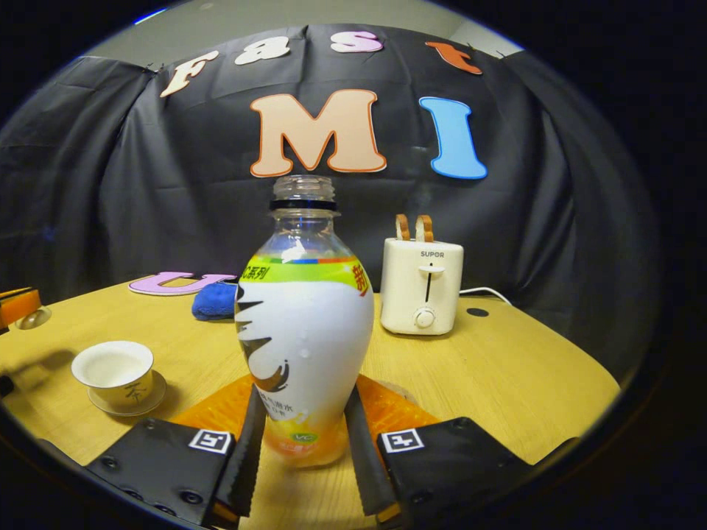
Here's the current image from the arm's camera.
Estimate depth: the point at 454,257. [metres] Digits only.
0.36
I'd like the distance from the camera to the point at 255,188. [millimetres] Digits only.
641
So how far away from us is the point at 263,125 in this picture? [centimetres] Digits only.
55
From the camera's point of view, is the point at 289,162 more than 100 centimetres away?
No
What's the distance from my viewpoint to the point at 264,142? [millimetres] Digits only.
570
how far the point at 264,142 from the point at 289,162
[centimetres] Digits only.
11
